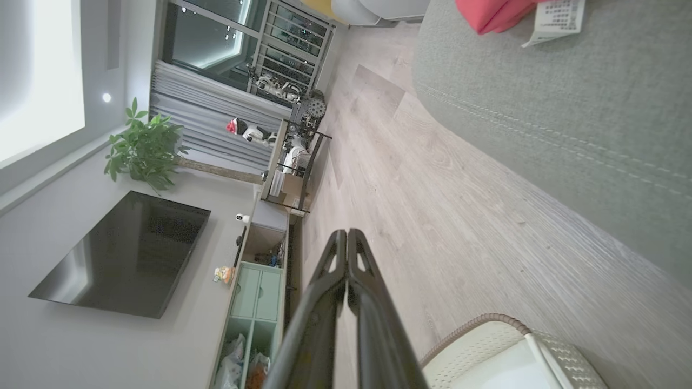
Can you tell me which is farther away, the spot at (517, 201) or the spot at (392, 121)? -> Checking the spot at (517, 201) against the spot at (392, 121), the farther from the camera turns out to be the spot at (392, 121).
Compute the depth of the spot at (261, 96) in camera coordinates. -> In camera coordinates, the spot at (261, 96) has a depth of 3.70 meters.
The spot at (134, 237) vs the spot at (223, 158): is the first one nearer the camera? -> yep
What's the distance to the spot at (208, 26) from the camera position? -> The scene depth at the spot at (208, 26) is 3.38 meters.
